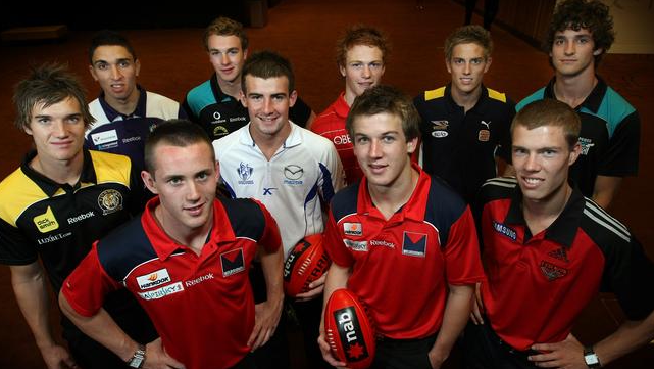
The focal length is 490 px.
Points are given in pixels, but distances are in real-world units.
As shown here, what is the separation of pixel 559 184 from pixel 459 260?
57 centimetres

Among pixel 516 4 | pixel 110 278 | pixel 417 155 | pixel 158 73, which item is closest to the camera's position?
pixel 110 278

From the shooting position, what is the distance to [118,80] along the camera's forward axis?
11.5 feet

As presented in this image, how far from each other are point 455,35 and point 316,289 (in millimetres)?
2086

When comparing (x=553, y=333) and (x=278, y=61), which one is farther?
(x=278, y=61)

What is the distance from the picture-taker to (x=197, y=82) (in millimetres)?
9674

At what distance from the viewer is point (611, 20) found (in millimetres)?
3300

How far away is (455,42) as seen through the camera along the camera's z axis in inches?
137

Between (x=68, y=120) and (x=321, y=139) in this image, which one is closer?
(x=68, y=120)

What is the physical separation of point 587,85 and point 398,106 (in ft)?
5.13

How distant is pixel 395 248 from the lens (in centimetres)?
231

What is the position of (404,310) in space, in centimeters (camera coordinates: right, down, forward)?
(39, 62, 243)

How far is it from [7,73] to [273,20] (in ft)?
25.0

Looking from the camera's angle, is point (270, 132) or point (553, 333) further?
point (270, 132)

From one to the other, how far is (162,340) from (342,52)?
7.59ft

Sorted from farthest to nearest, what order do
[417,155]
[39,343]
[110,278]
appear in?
[417,155]
[39,343]
[110,278]

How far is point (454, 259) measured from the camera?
89.7 inches

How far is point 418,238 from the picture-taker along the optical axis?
89.2 inches

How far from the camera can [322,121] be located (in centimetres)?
356

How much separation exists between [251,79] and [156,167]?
101 cm

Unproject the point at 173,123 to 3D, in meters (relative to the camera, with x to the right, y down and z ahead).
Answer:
(-0.70, -0.28, 2.23)

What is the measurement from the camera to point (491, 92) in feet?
11.6

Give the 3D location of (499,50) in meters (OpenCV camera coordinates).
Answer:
(3.98, -3.09, 11.29)
